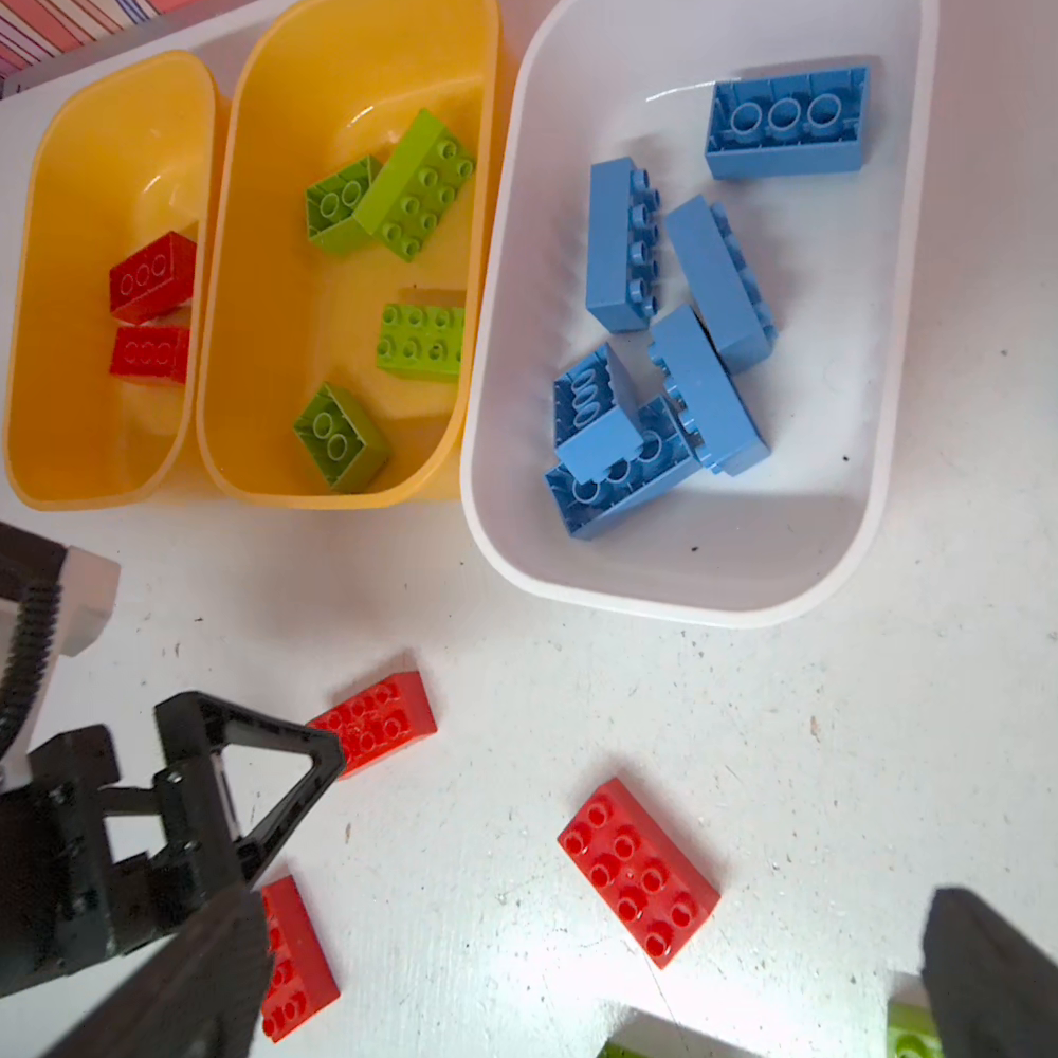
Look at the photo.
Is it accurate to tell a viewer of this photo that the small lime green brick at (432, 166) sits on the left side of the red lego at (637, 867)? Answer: Yes.
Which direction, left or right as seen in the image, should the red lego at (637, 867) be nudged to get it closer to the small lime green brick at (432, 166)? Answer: Left.
